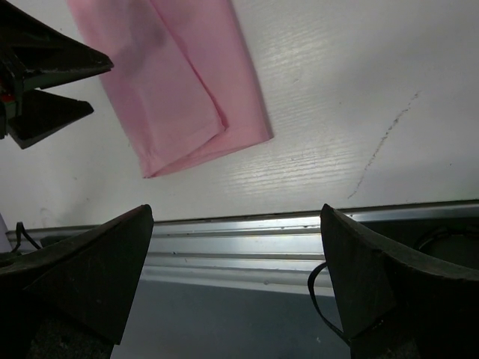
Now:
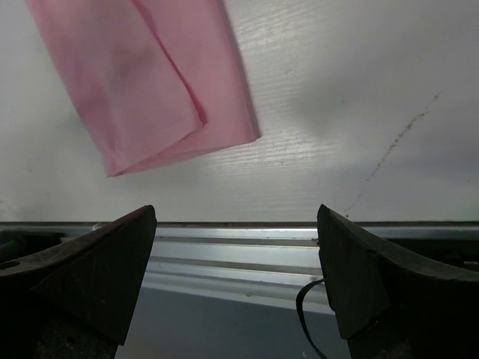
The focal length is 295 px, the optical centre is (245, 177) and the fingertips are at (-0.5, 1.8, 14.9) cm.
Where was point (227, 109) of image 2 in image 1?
[245, 114]
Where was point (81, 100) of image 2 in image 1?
[123, 110]
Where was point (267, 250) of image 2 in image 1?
[282, 240]
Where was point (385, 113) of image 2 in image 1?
[376, 110]
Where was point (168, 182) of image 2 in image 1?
[196, 180]
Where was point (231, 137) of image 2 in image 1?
[249, 138]
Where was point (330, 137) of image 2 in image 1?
[332, 134]
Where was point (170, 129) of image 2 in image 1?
[197, 133]
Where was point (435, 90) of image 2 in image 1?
[416, 89]
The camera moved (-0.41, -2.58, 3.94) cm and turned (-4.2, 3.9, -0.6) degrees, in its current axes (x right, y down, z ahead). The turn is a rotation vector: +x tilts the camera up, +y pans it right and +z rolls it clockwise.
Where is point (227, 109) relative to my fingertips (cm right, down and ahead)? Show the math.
Match in image 1: (245, 114)
Lens distortion: small
Corrected for the turn = (245, 114) rotated by (4.2, -3.9, 0.6) degrees = (225, 91)
Parallax in y = 91 − 109 = -18 px
Pixels from centre = 91 − 177 = -86 px
Depth = (focal length × move down − pixels from centre × move ahead) ÷ parallax = (295 × (-2.58) − (-86) × 3.94) ÷ (-18) = (-761.1 − (-338.84)) ÷ (-18) = -422.26 ÷ (-18) = 23.5 cm
Right of the camera = (x − centre x) × depth ÷ focal length = (227 − 245) × 23.5 ÷ 295 = -1.4 cm
Down from the camera = (y − centre y) × depth ÷ focal length = (109 − 177) × 23.5 ÷ 295 = -5.4 cm
Offset = (right, down, depth) − fingertips = (-1.4, -5.4, 23.5) − (-0.5, 1.8, 14.9) = (-0.9, -7.2, 8.6) cm
Between the fingers? no
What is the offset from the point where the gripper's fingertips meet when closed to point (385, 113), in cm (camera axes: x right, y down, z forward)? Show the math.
Match in image 1: (376, 110)
Lens distortion: small
Corrected for the turn = (376, 110) rotated by (4.2, -3.9, 0.6) degrees = (356, 90)
Parallax in x = 356 − 385 = -29 px
Pixels from centre = 356 − 245 = 111 px
Depth = (focal length × move right − pixels from centre × move ahead) ÷ parallax = (295 × (-0.41) − 111 × 3.94) ÷ (-29) = (-120.95 − 437.34) ÷ (-29) = -558.29 ÷ (-29) = 19.3 cm
Right of the camera = (x − centre x) × depth ÷ focal length = (385 − 245) × 19.3 ÷ 295 = 9.2 cm
Down from the camera = (y − centre y) × depth ÷ focal length = (113 − 177) × 19.3 ÷ 295 = -4.2 cm
Offset = (right, down, depth) − fingertips = (9.2, -4.2, 19.3) − (-0.5, 1.8, 14.9) = (9.7, -6.0, 4.4) cm
Between the fingers? no
